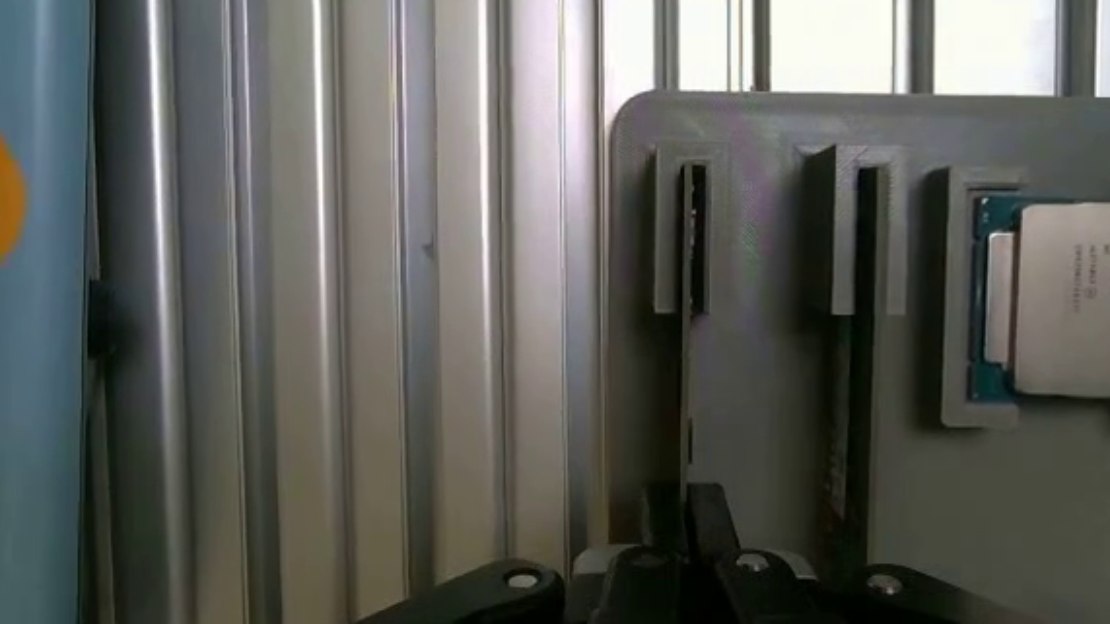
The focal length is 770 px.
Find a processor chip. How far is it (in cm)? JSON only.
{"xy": [1099, 327], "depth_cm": 16.5}
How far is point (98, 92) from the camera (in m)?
0.18
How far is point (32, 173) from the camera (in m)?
0.14
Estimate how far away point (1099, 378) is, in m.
0.17
